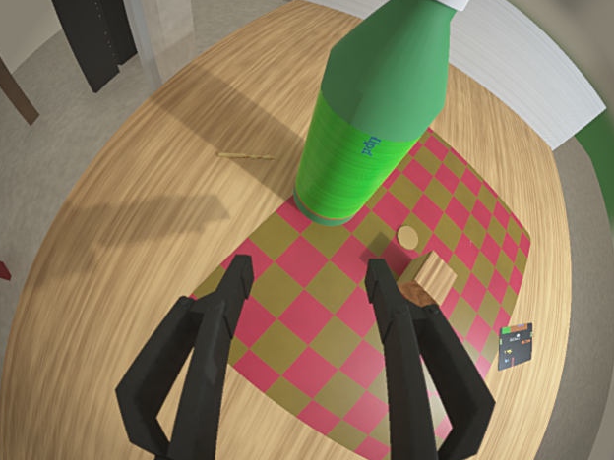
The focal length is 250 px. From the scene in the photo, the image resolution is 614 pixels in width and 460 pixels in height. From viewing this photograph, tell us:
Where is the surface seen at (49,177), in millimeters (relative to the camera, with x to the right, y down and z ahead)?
(-1475, -306, 876)

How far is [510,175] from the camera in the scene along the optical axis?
1.051ft

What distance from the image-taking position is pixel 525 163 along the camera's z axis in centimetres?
35.0

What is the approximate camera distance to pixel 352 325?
0.203 meters

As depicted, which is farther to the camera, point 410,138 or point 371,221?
point 371,221

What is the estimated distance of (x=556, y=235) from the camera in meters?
0.306

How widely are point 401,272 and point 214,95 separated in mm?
294

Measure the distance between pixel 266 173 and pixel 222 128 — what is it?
78 millimetres

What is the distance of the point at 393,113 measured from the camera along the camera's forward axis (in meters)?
0.099

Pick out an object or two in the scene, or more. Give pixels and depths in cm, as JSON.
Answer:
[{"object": "card", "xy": [515, 345], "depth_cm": 21.9}, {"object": "cube", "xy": [426, 280], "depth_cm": 19.0}, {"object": "coin", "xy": [407, 238], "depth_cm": 23.8}, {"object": "bottle", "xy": [374, 103], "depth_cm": 9.7}]

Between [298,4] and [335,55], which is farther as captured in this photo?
[298,4]

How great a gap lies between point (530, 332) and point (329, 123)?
373 millimetres

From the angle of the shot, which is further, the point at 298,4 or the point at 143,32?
the point at 143,32

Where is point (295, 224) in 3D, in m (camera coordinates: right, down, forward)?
(-0.010, -0.005, 0.225)

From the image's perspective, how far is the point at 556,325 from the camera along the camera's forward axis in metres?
0.242

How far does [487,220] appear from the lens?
273 mm

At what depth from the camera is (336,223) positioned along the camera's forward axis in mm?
226

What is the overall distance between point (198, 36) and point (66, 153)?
128.6cm
